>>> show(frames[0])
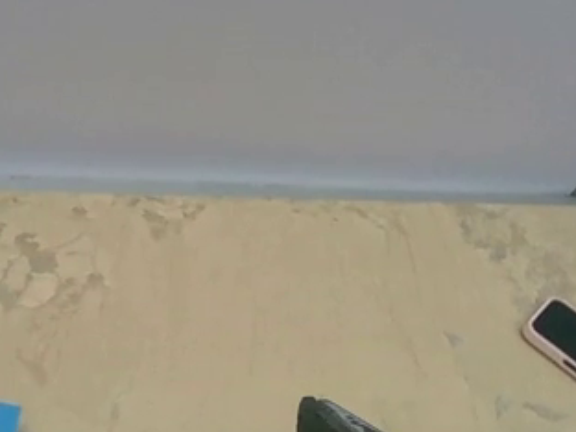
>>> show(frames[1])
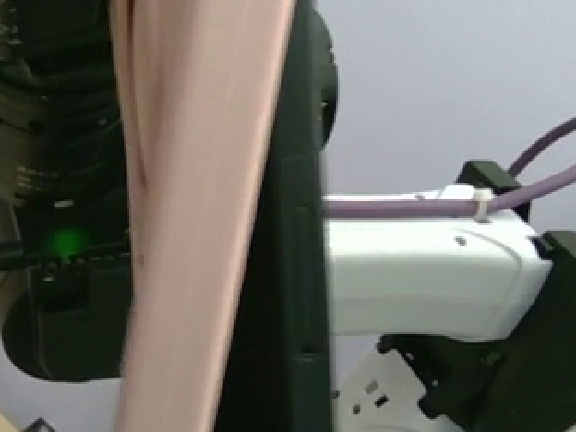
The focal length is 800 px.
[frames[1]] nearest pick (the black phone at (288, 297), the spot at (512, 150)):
The black phone at (288, 297).
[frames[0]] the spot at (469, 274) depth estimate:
83.5 centimetres.
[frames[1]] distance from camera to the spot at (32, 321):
27.1 centimetres.
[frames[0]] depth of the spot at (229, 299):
68.5 centimetres.
